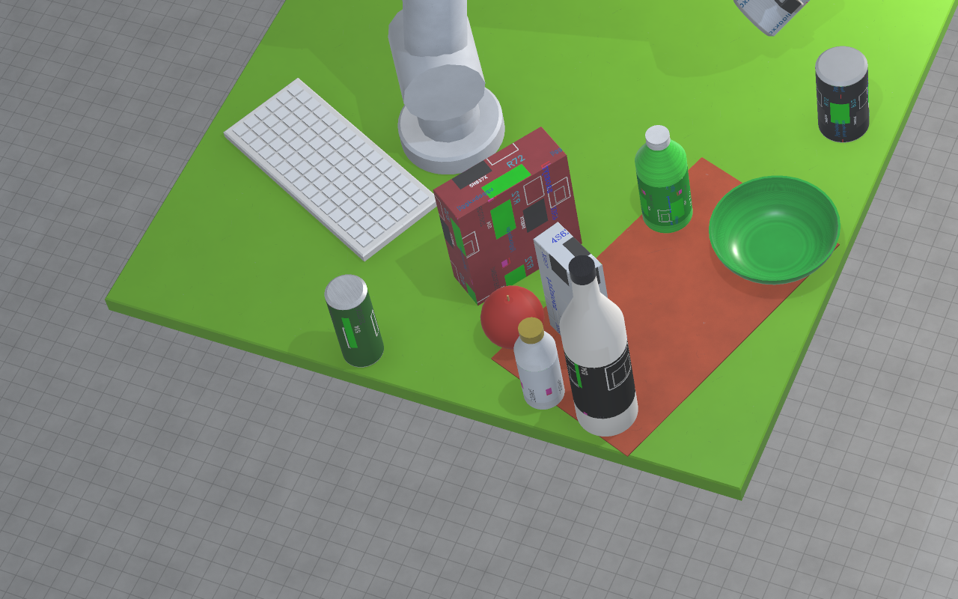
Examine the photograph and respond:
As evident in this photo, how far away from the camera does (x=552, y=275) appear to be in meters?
3.24

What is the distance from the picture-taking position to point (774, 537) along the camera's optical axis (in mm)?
4221

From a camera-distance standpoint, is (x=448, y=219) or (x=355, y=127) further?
(x=355, y=127)

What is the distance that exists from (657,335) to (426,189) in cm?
38.5

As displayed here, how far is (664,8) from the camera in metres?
3.65

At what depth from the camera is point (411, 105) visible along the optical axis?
3.42m

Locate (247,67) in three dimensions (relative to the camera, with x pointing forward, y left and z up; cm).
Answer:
(369.3, 31.8, 31.9)

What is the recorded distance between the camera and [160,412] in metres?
4.52

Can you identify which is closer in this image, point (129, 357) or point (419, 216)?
point (419, 216)

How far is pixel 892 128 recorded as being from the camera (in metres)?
3.48

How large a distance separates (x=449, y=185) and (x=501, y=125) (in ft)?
0.88

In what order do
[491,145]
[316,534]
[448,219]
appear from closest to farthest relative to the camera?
[448,219], [491,145], [316,534]

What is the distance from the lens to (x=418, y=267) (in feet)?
11.33

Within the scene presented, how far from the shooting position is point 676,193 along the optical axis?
11.057 ft

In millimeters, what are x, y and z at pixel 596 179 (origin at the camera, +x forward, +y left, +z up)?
(3498, -153, 156)

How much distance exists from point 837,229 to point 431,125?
1.797 ft

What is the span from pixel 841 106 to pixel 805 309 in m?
0.27
